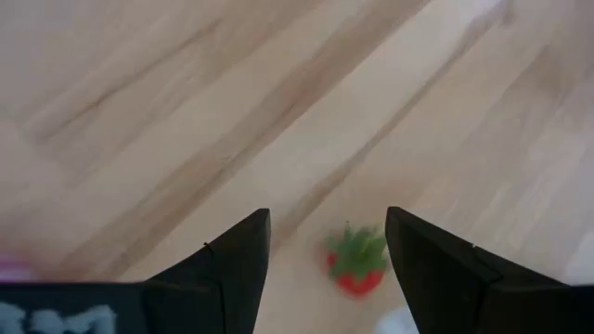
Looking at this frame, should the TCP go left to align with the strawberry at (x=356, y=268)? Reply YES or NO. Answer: NO
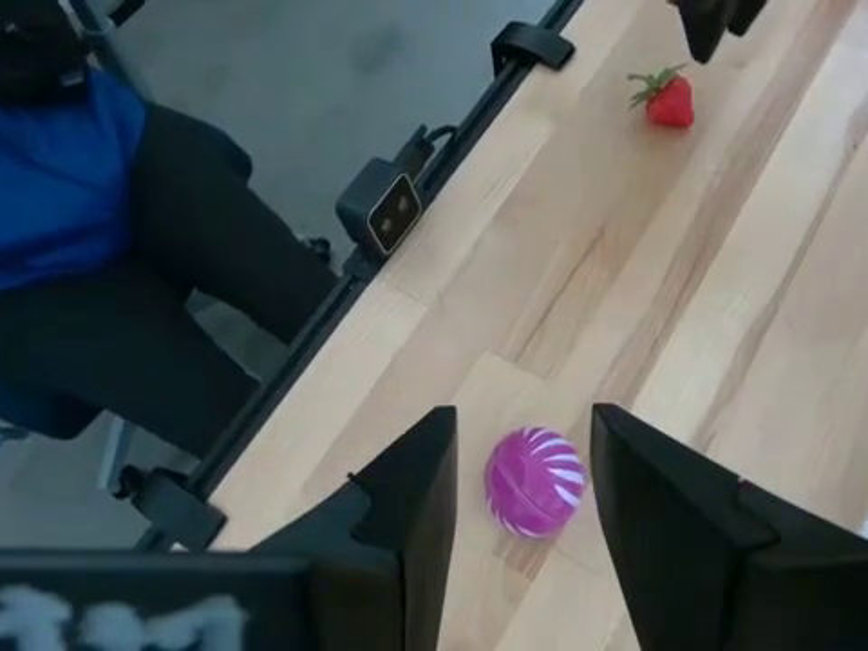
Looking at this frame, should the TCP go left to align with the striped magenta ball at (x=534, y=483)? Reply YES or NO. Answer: NO
